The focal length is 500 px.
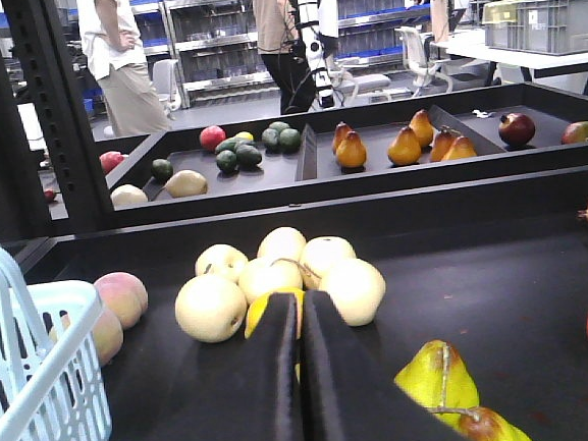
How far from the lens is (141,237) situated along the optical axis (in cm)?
84.6

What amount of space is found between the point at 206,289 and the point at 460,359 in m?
0.31

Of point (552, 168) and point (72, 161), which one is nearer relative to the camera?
point (72, 161)

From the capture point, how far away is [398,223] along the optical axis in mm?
851

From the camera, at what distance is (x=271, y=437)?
0.06 m

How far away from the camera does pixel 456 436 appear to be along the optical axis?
65 millimetres

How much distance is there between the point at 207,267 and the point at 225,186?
0.56 m

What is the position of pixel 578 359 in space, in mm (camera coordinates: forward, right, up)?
(526, 292, -142)

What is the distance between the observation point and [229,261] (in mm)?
709

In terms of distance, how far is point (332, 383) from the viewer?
0.260 feet

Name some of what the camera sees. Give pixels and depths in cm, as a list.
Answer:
- basket (48,381): 36.7 cm

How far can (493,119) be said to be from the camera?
1491 mm

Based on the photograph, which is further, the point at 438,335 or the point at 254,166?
the point at 254,166

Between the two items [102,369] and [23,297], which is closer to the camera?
[23,297]

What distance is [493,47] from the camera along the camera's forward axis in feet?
8.38

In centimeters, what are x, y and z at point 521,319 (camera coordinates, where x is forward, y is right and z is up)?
(60.0, 26.7, -11.6)

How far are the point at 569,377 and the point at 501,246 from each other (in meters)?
0.29

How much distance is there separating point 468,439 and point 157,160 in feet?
4.42
